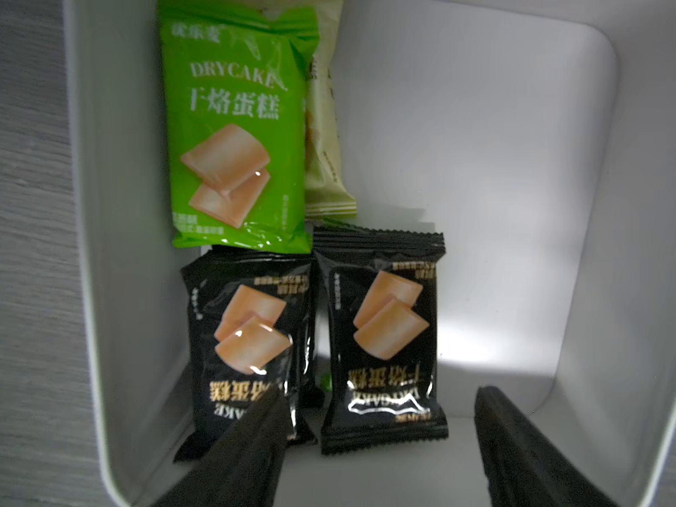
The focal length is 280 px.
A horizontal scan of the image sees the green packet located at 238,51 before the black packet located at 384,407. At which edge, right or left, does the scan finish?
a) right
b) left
a) right
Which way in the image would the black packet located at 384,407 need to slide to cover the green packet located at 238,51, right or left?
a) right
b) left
b) left
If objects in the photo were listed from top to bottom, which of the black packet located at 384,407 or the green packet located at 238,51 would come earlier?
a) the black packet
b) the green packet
b) the green packet
